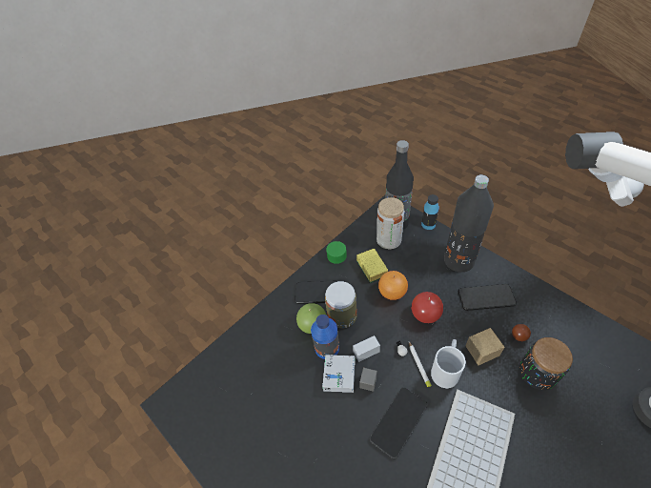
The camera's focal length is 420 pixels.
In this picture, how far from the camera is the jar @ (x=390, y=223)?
around 45 inches

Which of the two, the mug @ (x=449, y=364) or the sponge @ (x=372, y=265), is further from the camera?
the sponge

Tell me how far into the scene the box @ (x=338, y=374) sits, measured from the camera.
around 39 inches

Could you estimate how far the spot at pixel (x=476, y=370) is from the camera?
around 39 inches

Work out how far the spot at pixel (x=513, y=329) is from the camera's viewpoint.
around 40 inches

